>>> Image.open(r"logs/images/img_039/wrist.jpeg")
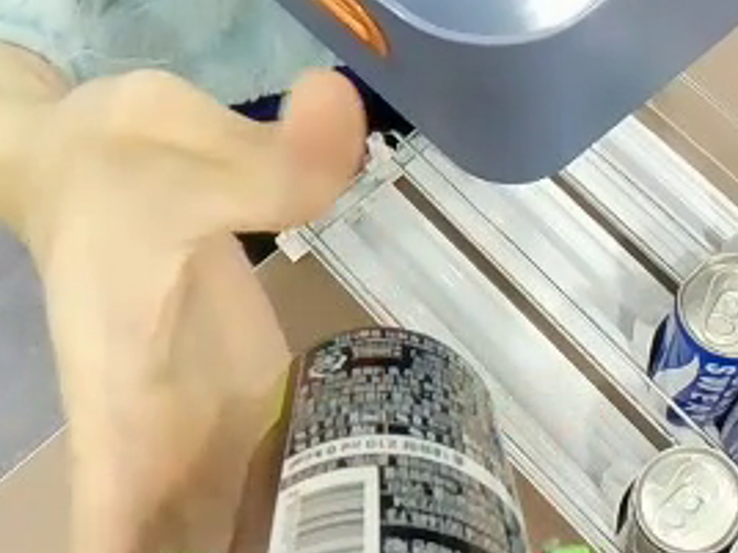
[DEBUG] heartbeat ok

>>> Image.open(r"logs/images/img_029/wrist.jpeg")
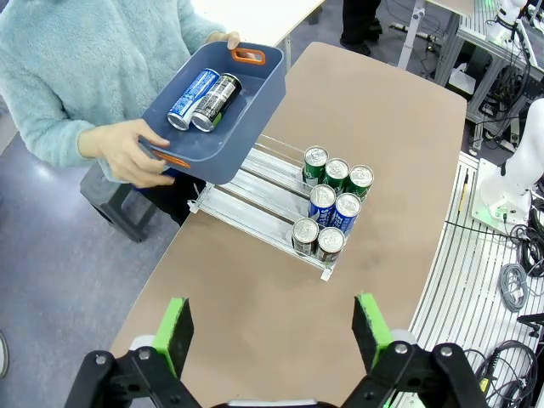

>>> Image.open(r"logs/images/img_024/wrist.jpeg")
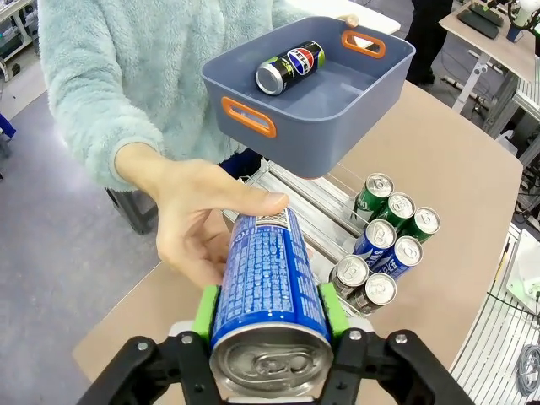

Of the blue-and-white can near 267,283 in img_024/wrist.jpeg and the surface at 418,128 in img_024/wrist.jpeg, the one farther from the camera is the surface at 418,128 in img_024/wrist.jpeg.
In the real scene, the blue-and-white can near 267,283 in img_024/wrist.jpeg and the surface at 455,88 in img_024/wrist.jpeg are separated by 3.001 m, point to point.
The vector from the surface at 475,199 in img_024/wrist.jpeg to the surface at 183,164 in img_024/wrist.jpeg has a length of 0.741 m.
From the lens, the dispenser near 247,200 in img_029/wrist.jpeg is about 0.759 m away.
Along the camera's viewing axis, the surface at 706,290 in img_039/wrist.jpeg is 0.446 m out.
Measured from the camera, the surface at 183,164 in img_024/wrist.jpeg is 0.233 m away.
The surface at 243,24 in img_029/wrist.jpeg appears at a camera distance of 1.084 m.
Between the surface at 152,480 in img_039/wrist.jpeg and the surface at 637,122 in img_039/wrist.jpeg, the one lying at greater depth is the surface at 637,122 in img_039/wrist.jpeg.
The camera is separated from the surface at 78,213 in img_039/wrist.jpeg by 0.235 m.
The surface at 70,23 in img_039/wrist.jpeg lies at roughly 0.315 m from the camera.
